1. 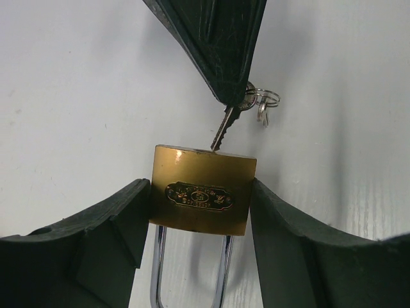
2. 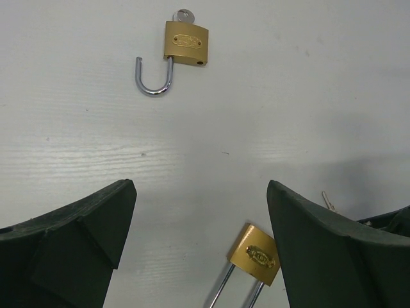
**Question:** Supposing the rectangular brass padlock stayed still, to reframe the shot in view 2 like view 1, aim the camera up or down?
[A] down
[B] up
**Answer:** [B]

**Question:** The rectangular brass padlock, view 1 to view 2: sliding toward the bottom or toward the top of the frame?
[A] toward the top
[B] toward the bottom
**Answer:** [A]

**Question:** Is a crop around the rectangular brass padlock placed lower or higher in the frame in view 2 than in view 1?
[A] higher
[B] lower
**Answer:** [A]

